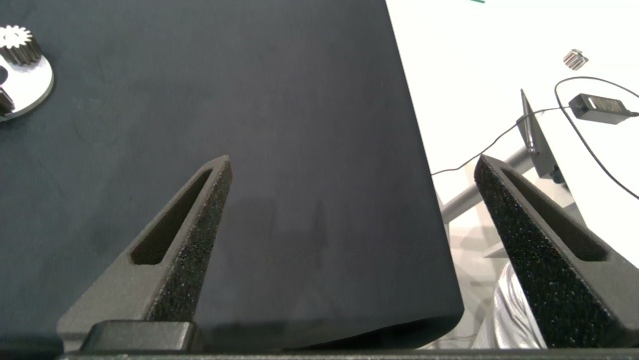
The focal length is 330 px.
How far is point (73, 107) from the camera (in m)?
0.410
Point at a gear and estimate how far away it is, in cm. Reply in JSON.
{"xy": [21, 51], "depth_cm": 40.4}
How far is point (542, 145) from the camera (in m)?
0.696
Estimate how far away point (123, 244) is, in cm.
35.0
